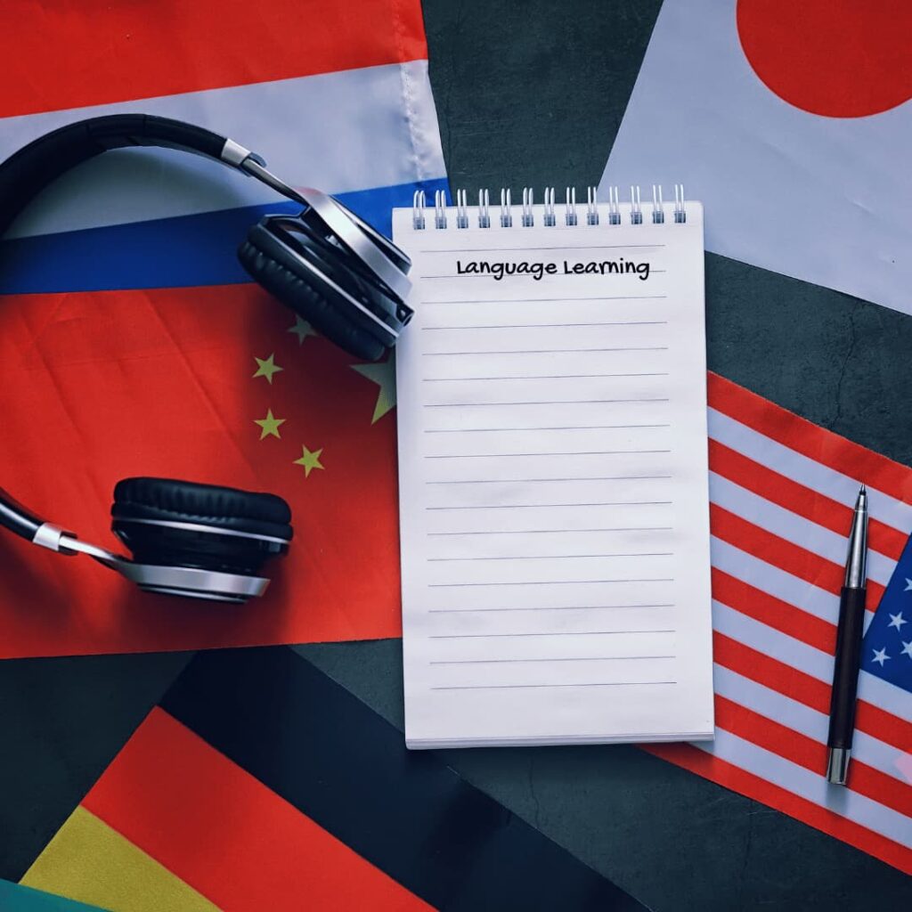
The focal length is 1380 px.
In this picture, how far from the camera is the black ballpoint pen?
Answer:
approximately 62.3cm
For this image, determine the depth of the headphone ear cup at column 199, row 525.
Answer:
approximately 57.1cm
Tell me if the spiral notepad is beyond 100cm from the camera. Reply YES or NO.
Answer:
NO
Along the viewing direction, how far away is the spiral wire binding at column 551, row 207?
Answer:
approximately 62.5cm
